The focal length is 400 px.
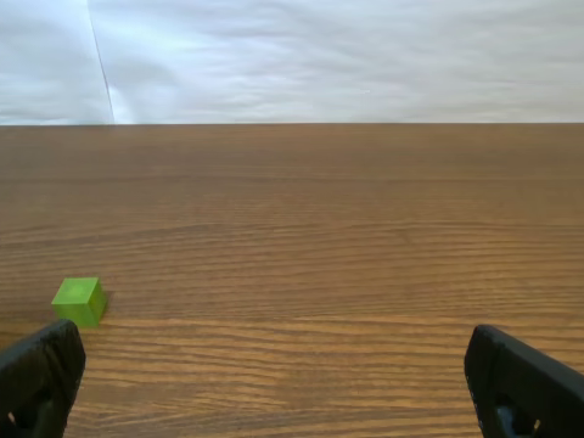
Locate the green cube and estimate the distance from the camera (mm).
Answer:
(79, 302), 279 mm

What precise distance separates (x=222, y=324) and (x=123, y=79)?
43.7cm

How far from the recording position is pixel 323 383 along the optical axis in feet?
0.859

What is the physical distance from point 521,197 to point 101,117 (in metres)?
0.584

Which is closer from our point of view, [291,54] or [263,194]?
[263,194]

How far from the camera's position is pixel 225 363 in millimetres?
271

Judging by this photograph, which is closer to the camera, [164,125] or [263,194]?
[263,194]

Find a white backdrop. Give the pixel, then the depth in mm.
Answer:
(372, 61), 574 mm

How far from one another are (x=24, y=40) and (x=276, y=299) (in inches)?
20.42

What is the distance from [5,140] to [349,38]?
1.675ft

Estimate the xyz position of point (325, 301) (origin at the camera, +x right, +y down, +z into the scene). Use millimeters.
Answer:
(27, 66, 321)

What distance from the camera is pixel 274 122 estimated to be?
24.43 inches

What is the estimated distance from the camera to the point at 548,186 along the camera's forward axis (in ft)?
1.570

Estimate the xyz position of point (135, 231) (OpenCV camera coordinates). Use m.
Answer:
(-0.155, 0.013, 0.388)

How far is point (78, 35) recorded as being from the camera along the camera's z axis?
20.95 inches

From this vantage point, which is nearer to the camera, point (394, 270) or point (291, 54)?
point (394, 270)

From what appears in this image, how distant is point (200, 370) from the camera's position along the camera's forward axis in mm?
265

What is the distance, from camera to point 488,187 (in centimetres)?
47.3

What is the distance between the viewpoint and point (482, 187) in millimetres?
473
